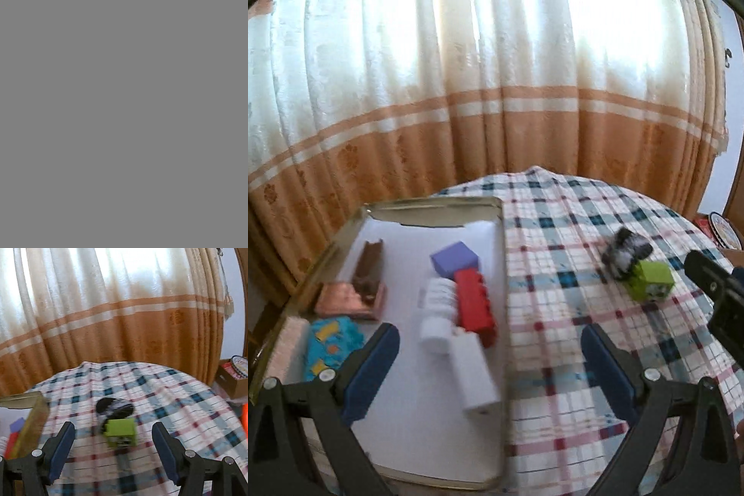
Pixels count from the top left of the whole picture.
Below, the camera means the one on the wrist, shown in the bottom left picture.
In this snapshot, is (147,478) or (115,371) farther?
(115,371)

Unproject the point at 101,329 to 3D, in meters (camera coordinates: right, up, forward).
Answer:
(-0.086, 0.171, 0.552)

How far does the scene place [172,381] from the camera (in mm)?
308

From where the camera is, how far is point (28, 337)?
54.5 centimetres

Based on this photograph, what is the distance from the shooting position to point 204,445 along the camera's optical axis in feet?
0.524

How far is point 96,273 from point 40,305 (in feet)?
0.856

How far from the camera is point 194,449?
0.160 m

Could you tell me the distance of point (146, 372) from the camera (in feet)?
1.178

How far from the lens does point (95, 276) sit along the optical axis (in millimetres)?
449

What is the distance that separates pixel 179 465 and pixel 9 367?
0.844 metres

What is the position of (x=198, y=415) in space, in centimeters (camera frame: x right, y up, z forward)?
(12.5, -6.8, 20.9)

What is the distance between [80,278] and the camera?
463 millimetres

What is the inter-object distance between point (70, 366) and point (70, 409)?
370mm

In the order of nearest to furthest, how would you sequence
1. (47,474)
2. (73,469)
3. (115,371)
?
(47,474) < (73,469) < (115,371)

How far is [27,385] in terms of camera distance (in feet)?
1.911

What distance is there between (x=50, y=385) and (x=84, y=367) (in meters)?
0.121

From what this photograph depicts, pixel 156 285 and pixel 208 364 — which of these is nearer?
pixel 156 285
